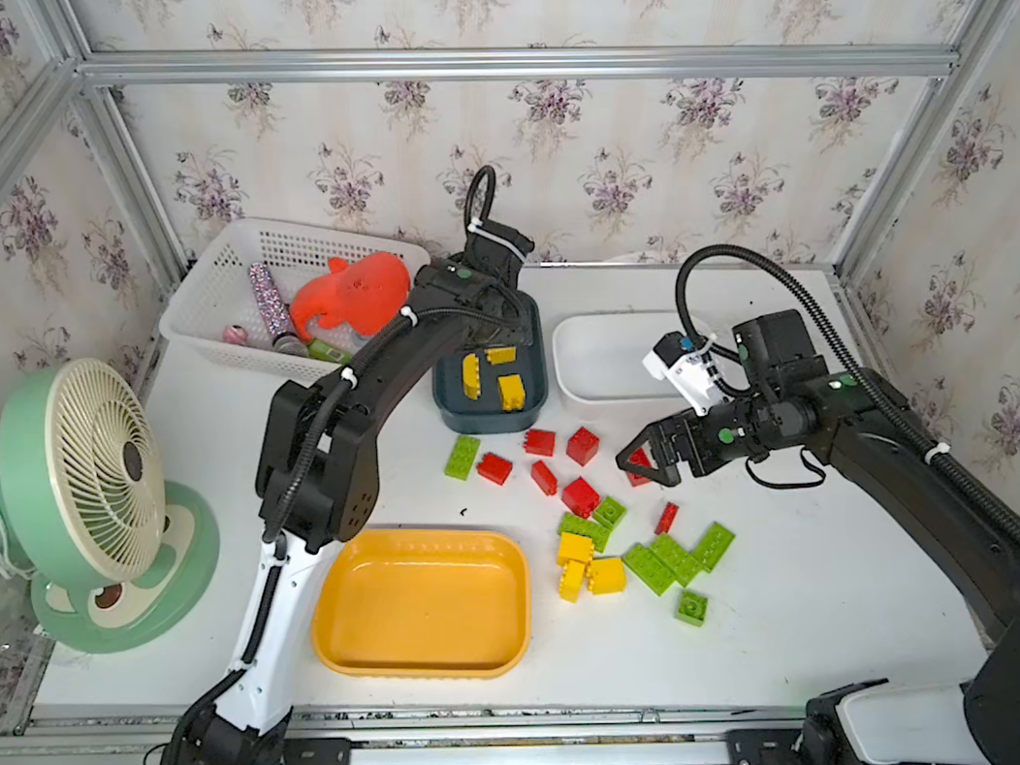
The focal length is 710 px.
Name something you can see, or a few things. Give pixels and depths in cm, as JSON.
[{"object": "red lego brick", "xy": [580, 497], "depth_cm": 93.8}, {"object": "red lego brick", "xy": [583, 445], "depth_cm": 97.7}, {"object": "red flat lego brick", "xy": [540, 474], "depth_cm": 96.2}, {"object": "green lego plate", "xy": [460, 464], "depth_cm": 99.5}, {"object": "green lego plate long", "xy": [642, 560], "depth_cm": 89.6}, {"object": "small green lego brick", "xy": [692, 607], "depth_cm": 85.4}]
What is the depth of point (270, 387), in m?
1.069
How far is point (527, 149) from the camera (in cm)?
114.5
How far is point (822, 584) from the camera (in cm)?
88.2
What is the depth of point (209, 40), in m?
1.010
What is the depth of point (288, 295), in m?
1.165
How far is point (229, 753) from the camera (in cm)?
63.6
